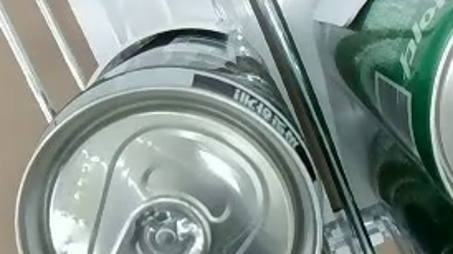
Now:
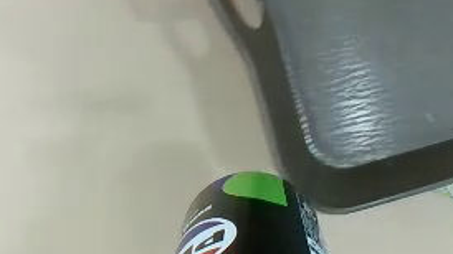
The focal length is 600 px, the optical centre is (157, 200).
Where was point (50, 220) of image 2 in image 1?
out of view
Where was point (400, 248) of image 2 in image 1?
out of view
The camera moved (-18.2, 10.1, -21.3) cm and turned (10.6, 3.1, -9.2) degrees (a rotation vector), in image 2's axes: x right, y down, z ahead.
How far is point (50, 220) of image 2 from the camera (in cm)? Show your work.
In image 1: out of view, so can't triangulate
Depth by eye ≈ 50.3 cm
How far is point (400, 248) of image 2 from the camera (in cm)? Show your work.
In image 1: out of view, so can't triangulate
Depth by eye ≈ 47.9 cm
